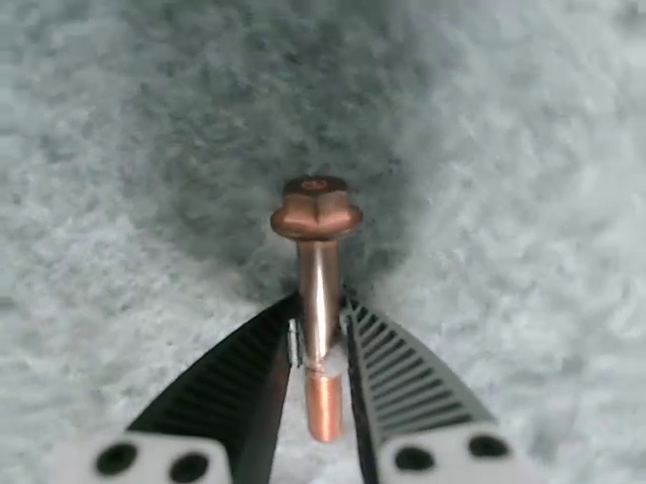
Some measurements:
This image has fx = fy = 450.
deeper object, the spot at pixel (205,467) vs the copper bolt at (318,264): The copper bolt at (318,264).
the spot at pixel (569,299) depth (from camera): 13 cm.
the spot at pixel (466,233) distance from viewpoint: 12 cm.
